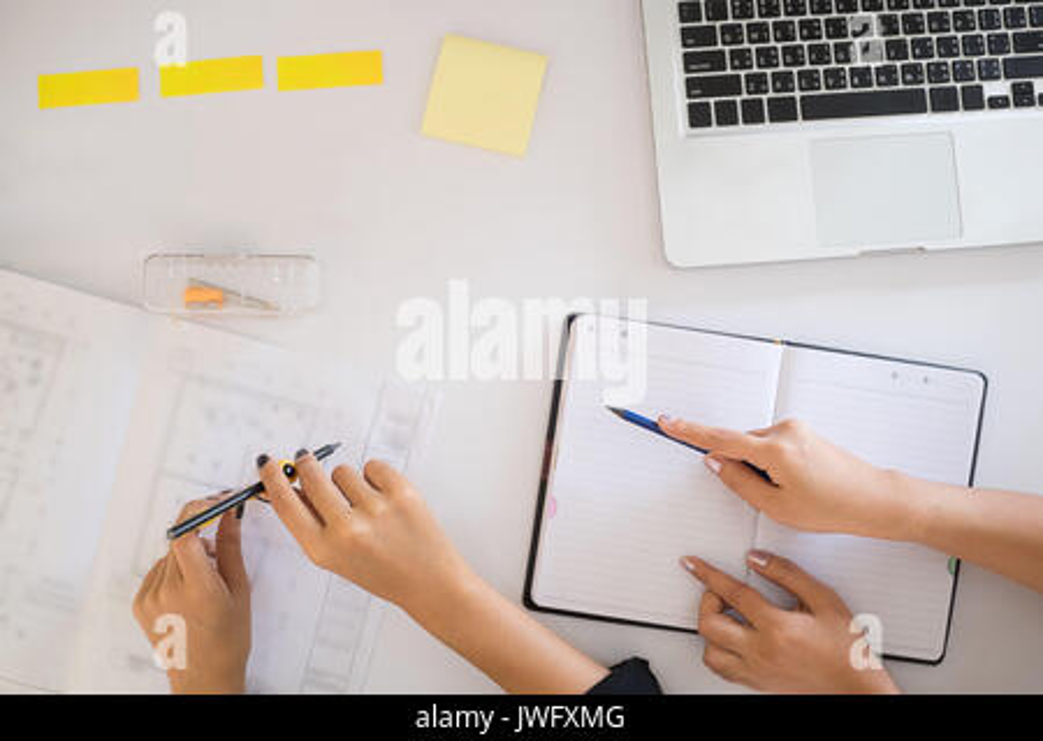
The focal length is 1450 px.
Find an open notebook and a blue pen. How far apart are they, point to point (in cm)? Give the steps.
Open notebook: at (689, 510), depth ≈ 102.4 cm
Blue pen: at (664, 434), depth ≈ 100.7 cm
Offset across the image ≈ 5.8 cm
Depth offset = 102.4 - 100.7 = 1.7 cm
Total distance = sqrt(offset across the image^2 + depth offset^2) = sqrt(5.8^2 + 1.7^2) = 6.0 cm
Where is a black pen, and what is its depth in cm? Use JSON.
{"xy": [242, 496], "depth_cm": 96.8}
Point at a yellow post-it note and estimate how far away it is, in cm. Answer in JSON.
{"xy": [485, 96], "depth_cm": 103.6}
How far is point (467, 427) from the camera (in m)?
1.034
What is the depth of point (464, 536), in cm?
103.1
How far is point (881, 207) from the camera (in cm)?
102.2
